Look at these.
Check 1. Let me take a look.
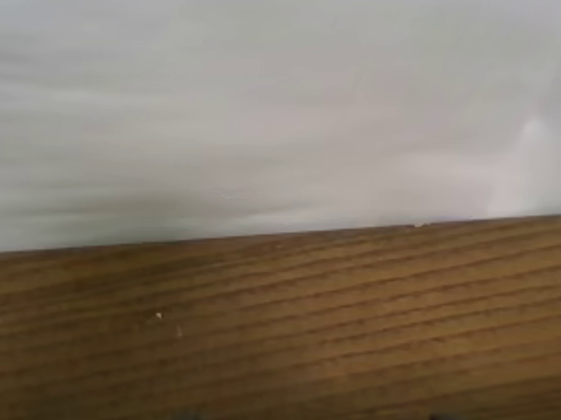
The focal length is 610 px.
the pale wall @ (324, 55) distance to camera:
21 cm
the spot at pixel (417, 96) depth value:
23 cm
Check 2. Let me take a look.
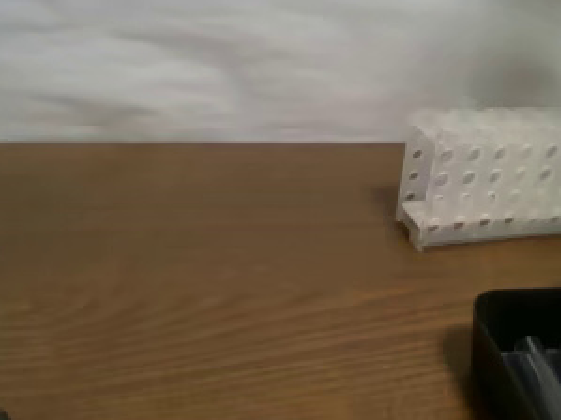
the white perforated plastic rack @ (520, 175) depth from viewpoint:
46 cm
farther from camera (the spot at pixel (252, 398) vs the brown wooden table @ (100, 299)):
the brown wooden table @ (100, 299)
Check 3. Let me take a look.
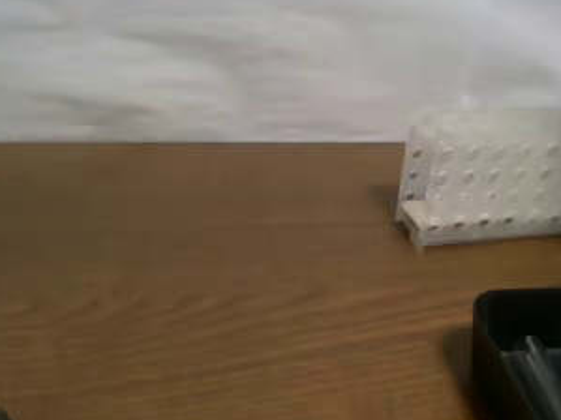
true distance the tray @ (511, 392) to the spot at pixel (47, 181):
42 cm
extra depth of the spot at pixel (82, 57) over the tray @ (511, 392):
29 cm
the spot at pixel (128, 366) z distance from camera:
35 cm
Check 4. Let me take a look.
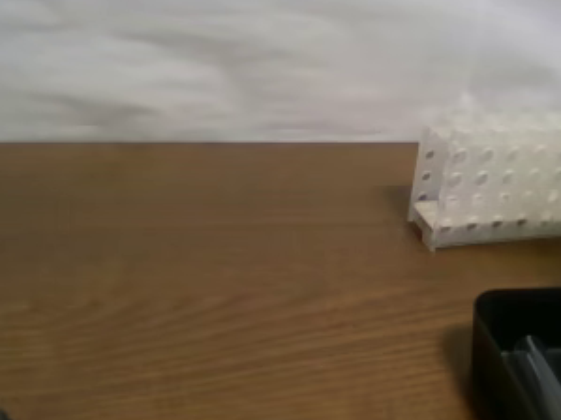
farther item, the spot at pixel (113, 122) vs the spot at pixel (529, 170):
the spot at pixel (113, 122)
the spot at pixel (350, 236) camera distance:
48 cm
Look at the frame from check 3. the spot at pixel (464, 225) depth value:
47 cm
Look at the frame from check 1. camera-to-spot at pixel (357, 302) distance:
25 cm
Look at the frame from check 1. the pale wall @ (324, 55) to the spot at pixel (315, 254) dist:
9 cm
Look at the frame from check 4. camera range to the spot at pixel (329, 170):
59 cm
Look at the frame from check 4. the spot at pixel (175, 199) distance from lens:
52 cm
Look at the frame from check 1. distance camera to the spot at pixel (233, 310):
24 cm
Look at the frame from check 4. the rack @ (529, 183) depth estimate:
47 cm
